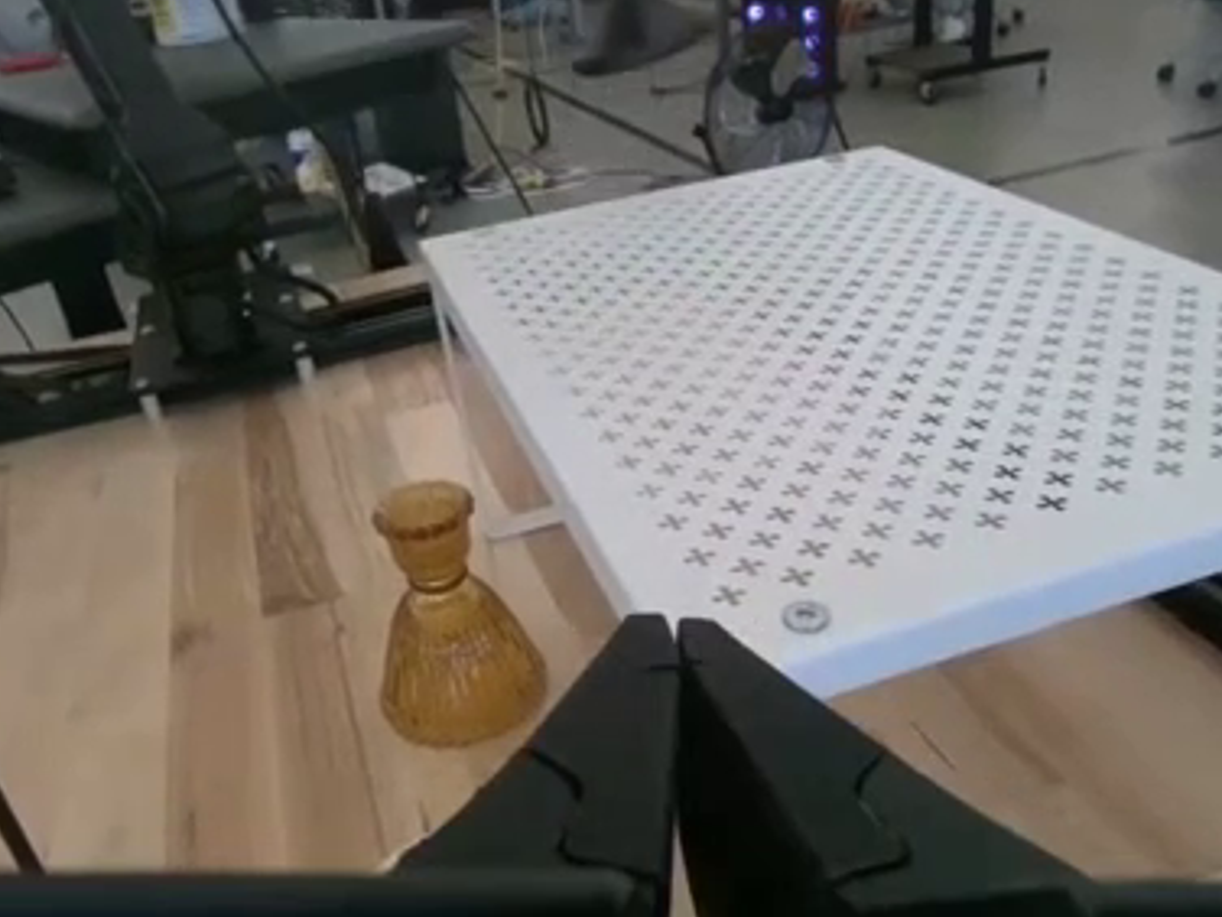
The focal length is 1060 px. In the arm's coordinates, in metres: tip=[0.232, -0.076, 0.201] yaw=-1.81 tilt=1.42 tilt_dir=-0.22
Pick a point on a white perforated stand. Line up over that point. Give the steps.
White perforated stand: pixel (908, 421)
Where the gripper would land: below the picture
Gap right in the picture ~ 0.068 m
Gap up in the picture ~ 0.159 m
Picture right, in the arm's axes = (cos(yaw), sin(yaw)) = (cos(-1.81), sin(-1.81)) = (-0.237, -0.972)
Picture up, in the arm's axes = (-sin(yaw), cos(yaw)) = (0.972, -0.237)
Move = gap right * picture right + gap up * picture up = 0.068 * (-0.237, -0.972) + 0.159 * (0.972, -0.237) = (0.138, -0.104) m
New position = tip + move = (0.232, -0.076) + (0.138, -0.104) = (0.370, -0.180) m
Length of the move = sqrt(0.138**2 + (-0.104)**2) = 0.173 m
Lined up to begin with (within 0.02 m)? 0.173 >= 0.02, so no
